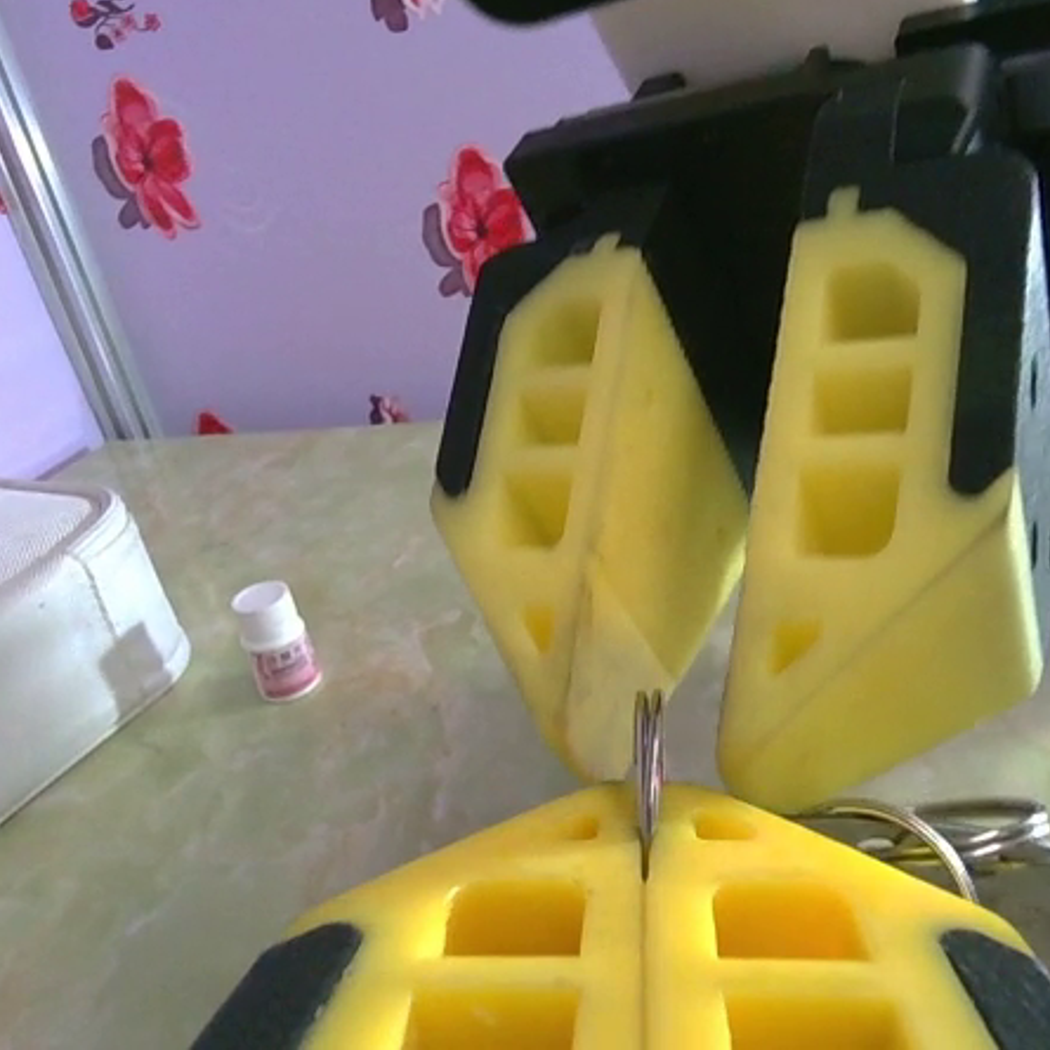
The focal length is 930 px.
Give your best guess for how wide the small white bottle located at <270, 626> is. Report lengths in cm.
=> about 2.5 cm
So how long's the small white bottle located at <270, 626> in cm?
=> about 5.6 cm
